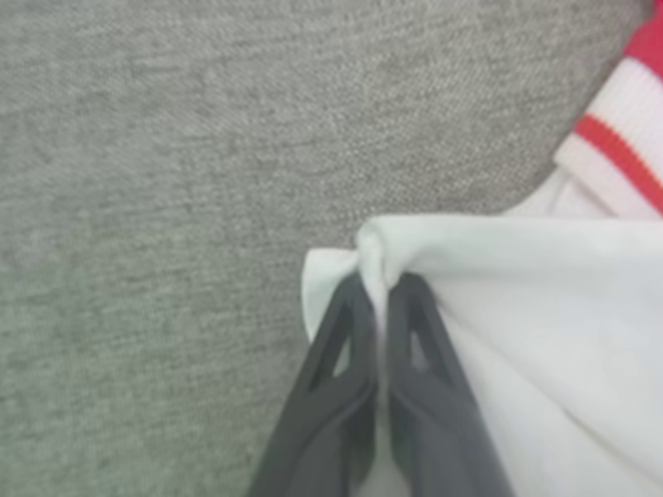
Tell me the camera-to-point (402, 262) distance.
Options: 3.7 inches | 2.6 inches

3.7 inches

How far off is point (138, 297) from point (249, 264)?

0.7 inches

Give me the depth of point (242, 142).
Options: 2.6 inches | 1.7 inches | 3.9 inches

3.9 inches

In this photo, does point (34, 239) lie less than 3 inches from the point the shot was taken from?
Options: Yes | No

No

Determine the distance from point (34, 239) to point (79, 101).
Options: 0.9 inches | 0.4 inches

0.9 inches

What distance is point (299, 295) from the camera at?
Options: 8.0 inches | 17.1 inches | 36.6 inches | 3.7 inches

3.7 inches

